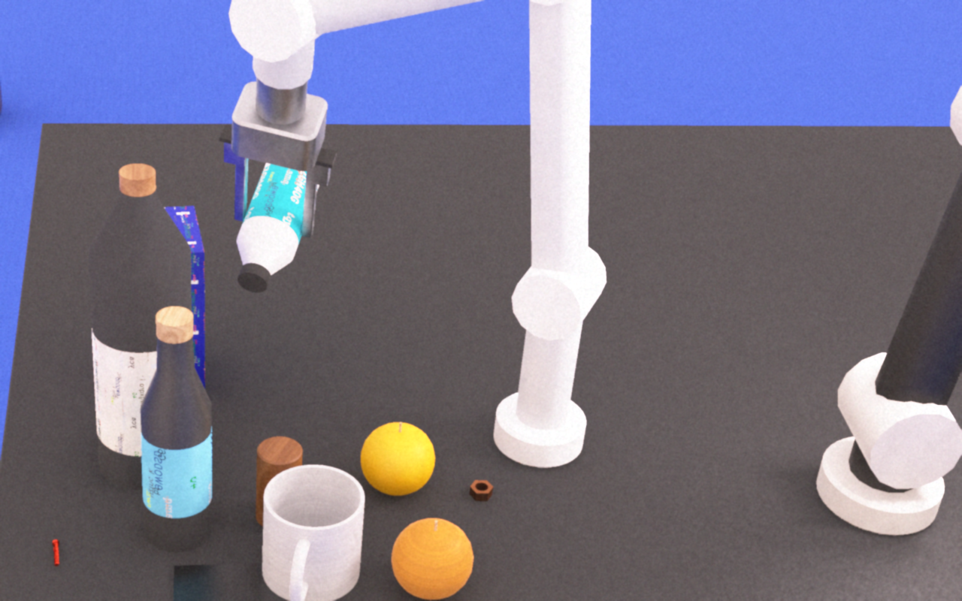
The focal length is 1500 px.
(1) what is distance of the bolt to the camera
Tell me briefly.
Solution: Close to 4.3 ft.
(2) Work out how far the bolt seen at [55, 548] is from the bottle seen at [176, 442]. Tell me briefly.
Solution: Somewhere around 0.5 ft.
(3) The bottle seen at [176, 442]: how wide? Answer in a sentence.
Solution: That'd be about 0.2 ft.
